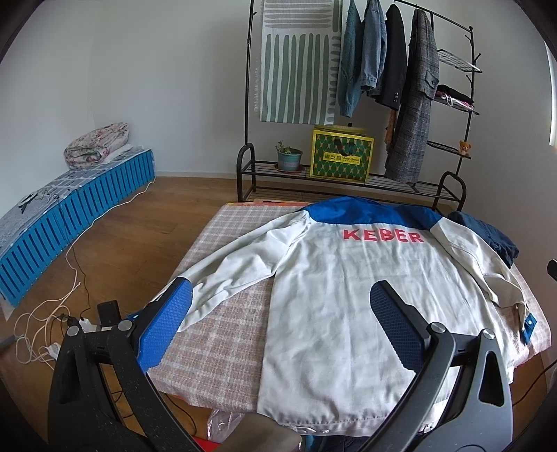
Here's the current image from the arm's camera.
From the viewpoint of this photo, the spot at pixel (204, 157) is 1750 mm away.
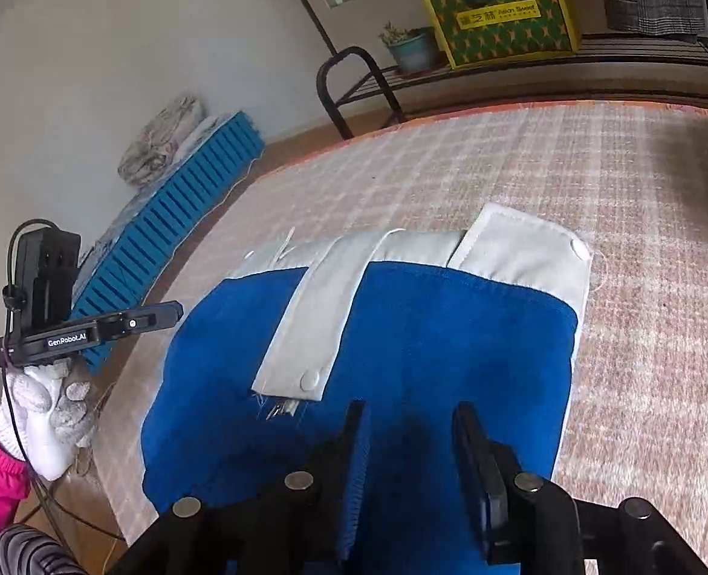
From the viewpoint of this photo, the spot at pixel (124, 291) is 1638 mm away.
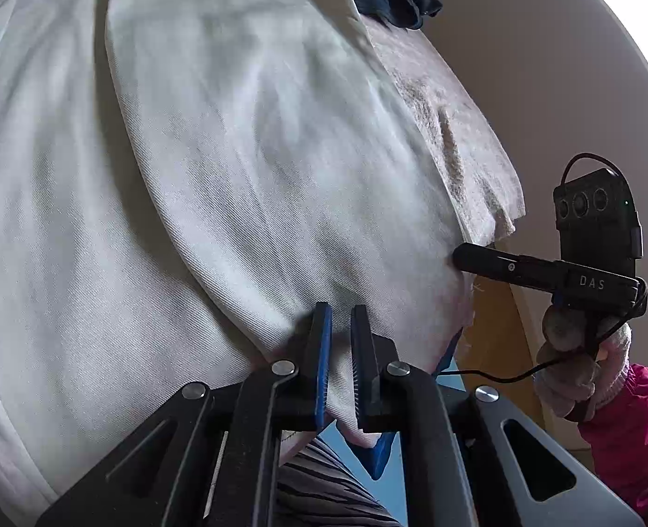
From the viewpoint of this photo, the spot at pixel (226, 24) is 121 mm away.
